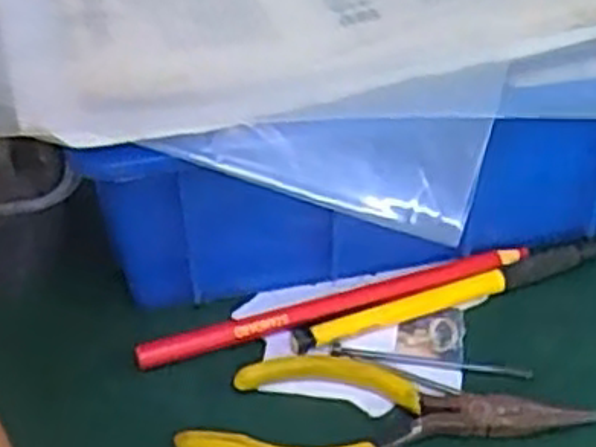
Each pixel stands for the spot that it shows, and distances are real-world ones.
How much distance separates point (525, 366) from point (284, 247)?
106 mm

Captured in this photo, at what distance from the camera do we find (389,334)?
370 mm

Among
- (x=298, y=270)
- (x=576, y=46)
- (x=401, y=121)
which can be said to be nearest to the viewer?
(x=401, y=121)

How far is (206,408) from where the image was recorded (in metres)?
0.349

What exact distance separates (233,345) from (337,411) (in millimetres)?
48

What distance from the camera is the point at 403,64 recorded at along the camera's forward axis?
0.337 m

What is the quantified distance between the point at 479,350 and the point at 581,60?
4.54 inches

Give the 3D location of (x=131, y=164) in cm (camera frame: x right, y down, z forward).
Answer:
(-5.4, -1.9, 31.9)

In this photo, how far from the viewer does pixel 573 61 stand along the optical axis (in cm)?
35.0

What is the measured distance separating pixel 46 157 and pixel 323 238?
0.111 m

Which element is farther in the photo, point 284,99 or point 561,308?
point 561,308

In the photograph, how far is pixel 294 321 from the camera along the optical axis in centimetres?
37.1

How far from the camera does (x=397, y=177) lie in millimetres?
319

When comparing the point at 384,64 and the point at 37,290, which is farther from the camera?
the point at 37,290

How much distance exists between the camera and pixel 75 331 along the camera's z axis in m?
0.371

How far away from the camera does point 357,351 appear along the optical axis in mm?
362

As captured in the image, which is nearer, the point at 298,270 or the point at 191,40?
the point at 191,40

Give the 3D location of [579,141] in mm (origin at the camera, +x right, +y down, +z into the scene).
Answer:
(107, -31, 361)

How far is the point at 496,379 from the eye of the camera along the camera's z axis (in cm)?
35.4

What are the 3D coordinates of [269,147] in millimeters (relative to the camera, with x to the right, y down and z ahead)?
(-9, -25, 316)

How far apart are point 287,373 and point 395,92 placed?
0.109 meters

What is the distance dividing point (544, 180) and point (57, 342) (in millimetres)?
199

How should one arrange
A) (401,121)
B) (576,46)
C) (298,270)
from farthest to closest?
(298,270), (576,46), (401,121)
